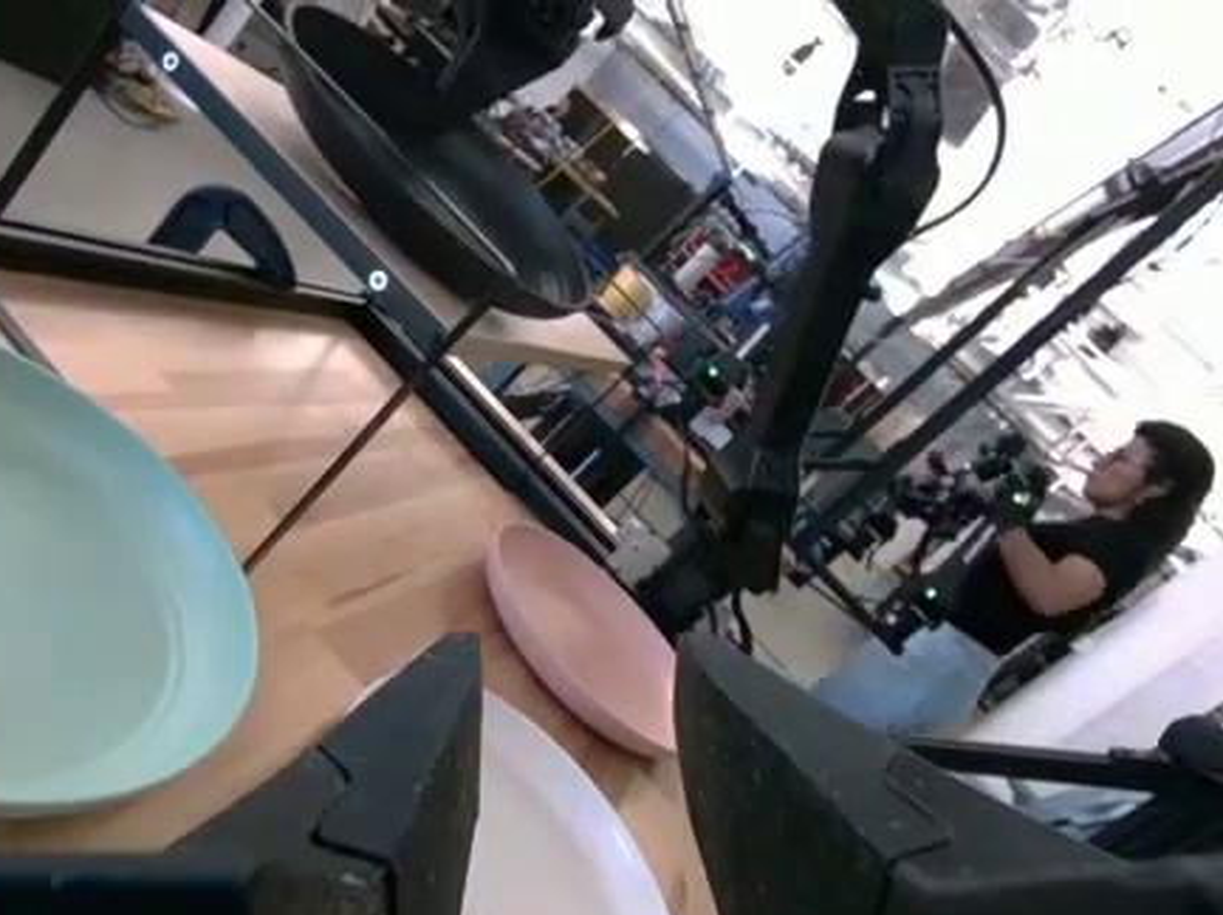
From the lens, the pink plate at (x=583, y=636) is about 65.5 centimetres away.
